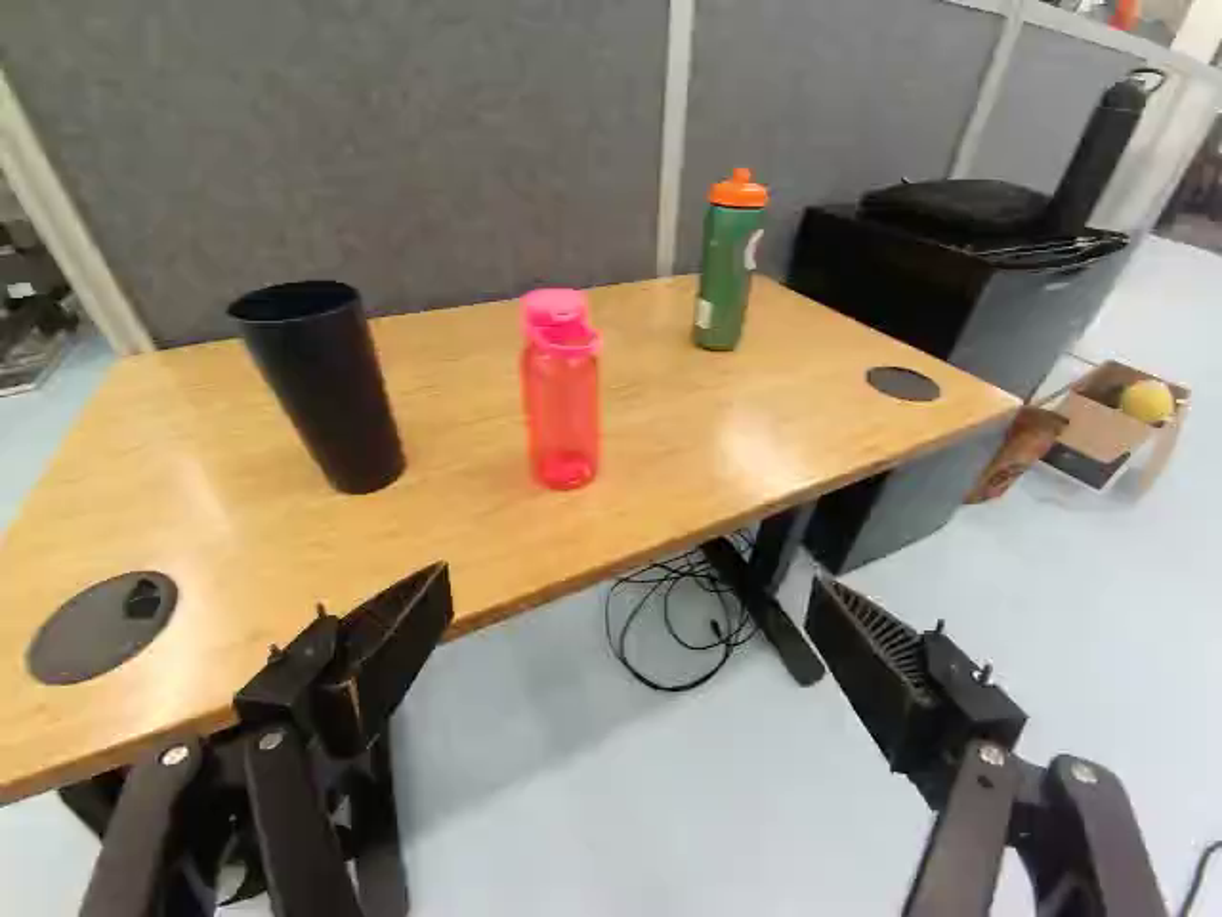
Hit the black cup sideways toward the farthest side edge of the frame. Which way is that, right or left?
Right
If this photo were flipped vertically, top to bottom, would the green bottle seen at x=728, y=272 be on the left or right side of the black cup?
Right
If a sensor reports each object's distance from the lens in meters, which reading would be higher, the black cup or the green bottle seen at x=728, y=272?
The green bottle
